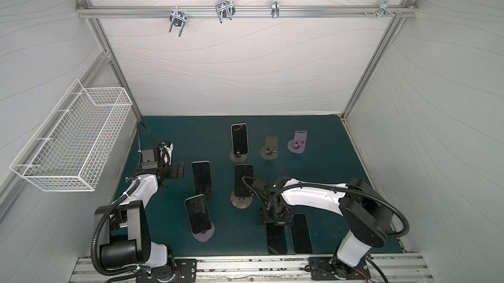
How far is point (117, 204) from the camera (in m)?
0.48
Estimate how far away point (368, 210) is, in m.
0.50
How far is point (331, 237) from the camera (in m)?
0.83
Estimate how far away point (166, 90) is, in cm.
113.5
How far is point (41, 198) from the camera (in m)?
0.63
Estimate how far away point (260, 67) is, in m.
1.03
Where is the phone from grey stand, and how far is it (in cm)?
(298, 227), 83.8 cm
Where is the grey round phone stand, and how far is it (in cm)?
(269, 151), 103.9 cm
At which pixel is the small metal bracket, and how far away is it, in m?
(275, 10), 0.803 m
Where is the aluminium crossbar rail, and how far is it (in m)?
(408, 12), 0.807 m
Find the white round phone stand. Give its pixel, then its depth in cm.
(235, 158), 106.9 cm
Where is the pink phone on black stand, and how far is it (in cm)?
(203, 183), 86.9 cm
